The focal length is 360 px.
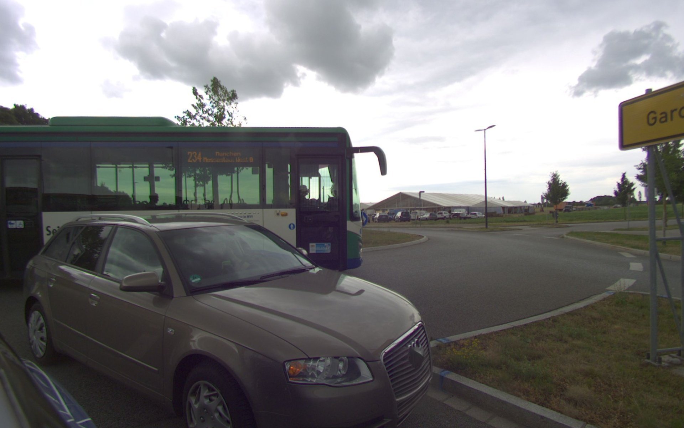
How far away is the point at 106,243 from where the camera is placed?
3.00 metres

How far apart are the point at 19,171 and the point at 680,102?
893 cm

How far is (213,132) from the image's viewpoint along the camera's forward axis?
652 centimetres

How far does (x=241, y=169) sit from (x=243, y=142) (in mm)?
477

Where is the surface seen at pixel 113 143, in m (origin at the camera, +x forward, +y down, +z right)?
(6.34, -1.19, -3.99)

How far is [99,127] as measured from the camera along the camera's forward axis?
254 inches

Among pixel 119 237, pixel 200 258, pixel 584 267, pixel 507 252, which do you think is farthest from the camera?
pixel 507 252

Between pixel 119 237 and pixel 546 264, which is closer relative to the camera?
pixel 119 237

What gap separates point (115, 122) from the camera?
650 cm

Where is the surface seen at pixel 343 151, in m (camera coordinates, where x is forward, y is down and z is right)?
(6.53, -1.10, 0.13)

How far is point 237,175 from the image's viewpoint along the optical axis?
6510 mm

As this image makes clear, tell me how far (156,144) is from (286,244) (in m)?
4.21

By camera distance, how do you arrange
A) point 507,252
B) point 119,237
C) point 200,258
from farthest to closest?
1. point 507,252
2. point 200,258
3. point 119,237

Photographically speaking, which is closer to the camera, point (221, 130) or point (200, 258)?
point (200, 258)

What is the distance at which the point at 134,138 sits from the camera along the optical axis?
6.38 meters

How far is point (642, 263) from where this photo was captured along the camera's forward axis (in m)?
9.34

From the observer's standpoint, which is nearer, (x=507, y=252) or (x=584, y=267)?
(x=584, y=267)

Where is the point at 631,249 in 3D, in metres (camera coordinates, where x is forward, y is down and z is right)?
(12.19, 1.23, 10.12)

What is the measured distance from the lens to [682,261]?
9.50 metres

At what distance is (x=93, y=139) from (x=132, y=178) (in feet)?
8.01

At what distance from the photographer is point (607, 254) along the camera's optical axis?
11281 millimetres

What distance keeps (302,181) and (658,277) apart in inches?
299

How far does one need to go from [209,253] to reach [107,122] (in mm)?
4374
